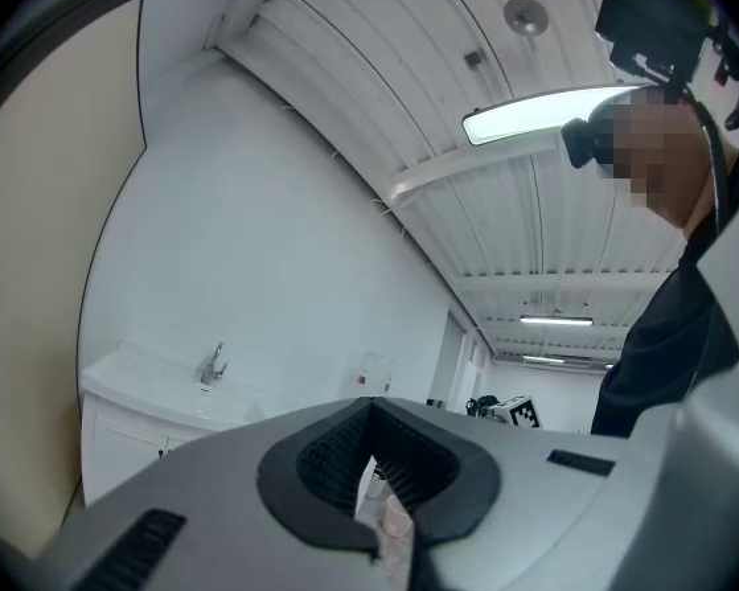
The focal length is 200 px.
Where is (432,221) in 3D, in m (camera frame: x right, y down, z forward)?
(0.740, -0.874, 2.217)

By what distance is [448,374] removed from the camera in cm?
389.1

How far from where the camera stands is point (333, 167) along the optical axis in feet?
5.329

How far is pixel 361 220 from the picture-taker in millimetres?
1860

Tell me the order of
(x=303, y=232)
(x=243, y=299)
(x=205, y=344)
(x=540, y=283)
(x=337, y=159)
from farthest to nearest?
(x=540, y=283), (x=337, y=159), (x=303, y=232), (x=243, y=299), (x=205, y=344)

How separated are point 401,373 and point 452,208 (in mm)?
1970

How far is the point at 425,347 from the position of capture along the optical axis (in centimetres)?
269.1

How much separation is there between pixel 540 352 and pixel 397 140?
590.2 cm

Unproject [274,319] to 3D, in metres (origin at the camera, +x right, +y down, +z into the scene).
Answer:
(-0.641, 0.157, 1.265)

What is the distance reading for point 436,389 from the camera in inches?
137.07

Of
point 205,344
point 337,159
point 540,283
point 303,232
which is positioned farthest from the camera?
point 540,283

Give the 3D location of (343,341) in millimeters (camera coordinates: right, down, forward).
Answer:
(-228, 398, 1677)

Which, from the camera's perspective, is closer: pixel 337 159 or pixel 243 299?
pixel 243 299

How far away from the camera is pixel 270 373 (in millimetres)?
1219

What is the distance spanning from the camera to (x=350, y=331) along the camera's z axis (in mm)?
1746

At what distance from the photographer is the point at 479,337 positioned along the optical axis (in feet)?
15.394

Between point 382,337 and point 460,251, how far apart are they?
158.8 centimetres

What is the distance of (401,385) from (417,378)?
38.0 centimetres

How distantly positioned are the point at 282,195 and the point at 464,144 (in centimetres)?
145.9

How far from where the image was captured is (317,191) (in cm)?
151.6

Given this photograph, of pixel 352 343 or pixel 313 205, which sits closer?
pixel 313 205

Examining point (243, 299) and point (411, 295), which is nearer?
point (243, 299)

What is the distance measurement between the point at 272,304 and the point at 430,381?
8.406 feet
